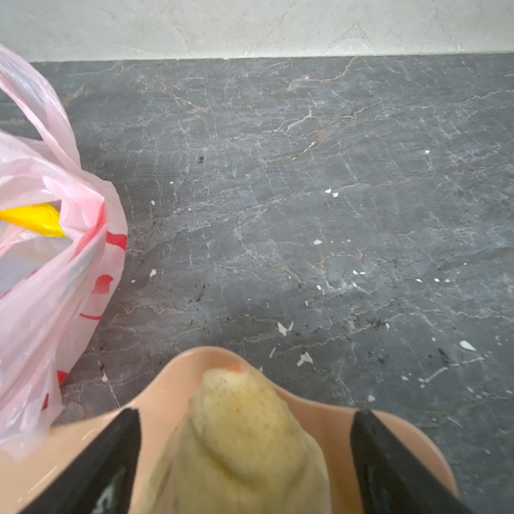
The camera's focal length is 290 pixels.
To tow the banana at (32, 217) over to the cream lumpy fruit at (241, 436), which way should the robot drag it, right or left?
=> right
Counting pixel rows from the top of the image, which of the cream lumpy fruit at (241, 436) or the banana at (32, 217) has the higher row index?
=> the cream lumpy fruit
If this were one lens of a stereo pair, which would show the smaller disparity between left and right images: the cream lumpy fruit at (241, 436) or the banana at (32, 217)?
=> the banana
